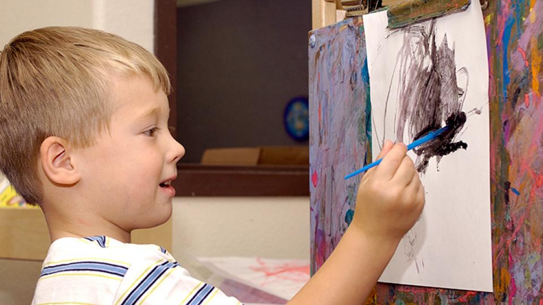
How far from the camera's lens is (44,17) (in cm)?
149

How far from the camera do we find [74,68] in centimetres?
83

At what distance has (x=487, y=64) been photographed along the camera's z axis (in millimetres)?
753

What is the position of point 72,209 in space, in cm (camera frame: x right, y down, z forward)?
(-25, 7, 83)

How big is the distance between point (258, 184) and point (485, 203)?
115cm

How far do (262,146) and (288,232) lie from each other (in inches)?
143

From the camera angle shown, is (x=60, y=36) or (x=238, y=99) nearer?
(x=60, y=36)

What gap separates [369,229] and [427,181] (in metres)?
0.14

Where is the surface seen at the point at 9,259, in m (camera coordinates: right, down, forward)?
(-0.55, 0.22, 1.37)

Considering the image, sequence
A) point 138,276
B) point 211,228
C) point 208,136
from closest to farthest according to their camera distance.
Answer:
point 138,276
point 211,228
point 208,136

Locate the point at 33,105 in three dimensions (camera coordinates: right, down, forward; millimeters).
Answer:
(-303, -60, 837)

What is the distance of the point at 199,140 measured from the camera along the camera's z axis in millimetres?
5652

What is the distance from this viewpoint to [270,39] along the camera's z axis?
5.52 metres

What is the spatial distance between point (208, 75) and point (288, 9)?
870 millimetres

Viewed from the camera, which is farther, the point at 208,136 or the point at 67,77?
the point at 208,136

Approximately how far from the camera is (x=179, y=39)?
18.8 feet

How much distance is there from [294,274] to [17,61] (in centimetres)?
86

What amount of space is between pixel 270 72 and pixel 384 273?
475 centimetres

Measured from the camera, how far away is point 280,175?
191 centimetres

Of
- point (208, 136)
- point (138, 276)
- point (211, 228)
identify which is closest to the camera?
point (138, 276)

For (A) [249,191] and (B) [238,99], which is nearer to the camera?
(A) [249,191]

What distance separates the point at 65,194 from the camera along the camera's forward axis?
2.74ft

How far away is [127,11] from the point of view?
62.5 inches
